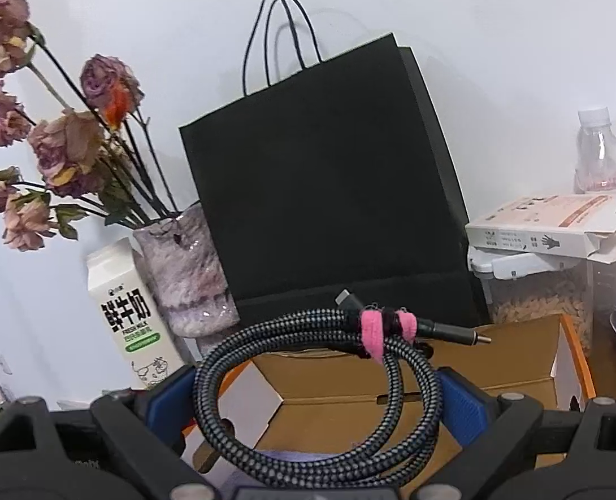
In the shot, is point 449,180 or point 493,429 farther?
point 449,180

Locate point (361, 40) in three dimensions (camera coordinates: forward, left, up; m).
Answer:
(0.414, -0.056, 0.228)

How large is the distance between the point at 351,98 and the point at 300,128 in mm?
57

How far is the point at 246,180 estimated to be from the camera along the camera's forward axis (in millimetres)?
406

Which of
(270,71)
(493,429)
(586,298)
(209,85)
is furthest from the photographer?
(209,85)

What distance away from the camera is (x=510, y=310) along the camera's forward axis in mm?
346

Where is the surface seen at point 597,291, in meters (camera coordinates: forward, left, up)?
(0.344, -0.286, -0.037)

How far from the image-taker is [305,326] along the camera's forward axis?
0.152 m

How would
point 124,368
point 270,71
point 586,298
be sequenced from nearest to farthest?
point 586,298
point 270,71
point 124,368

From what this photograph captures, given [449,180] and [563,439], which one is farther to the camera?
[449,180]

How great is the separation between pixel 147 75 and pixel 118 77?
0.227 metres

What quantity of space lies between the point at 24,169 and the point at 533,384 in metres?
0.960

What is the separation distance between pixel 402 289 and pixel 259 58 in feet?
1.034

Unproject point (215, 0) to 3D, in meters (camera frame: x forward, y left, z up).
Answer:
(0.457, 0.118, 0.318)

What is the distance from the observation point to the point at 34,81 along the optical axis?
641 mm

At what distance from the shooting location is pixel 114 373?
85.5cm

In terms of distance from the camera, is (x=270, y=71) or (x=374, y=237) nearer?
(x=374, y=237)

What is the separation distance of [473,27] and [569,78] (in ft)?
0.361

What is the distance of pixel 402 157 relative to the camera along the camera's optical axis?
1.061ft

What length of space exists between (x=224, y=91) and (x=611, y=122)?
17.72 inches

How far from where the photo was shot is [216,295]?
0.474 m

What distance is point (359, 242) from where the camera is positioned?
0.373 m

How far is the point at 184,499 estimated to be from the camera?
5.3 cm
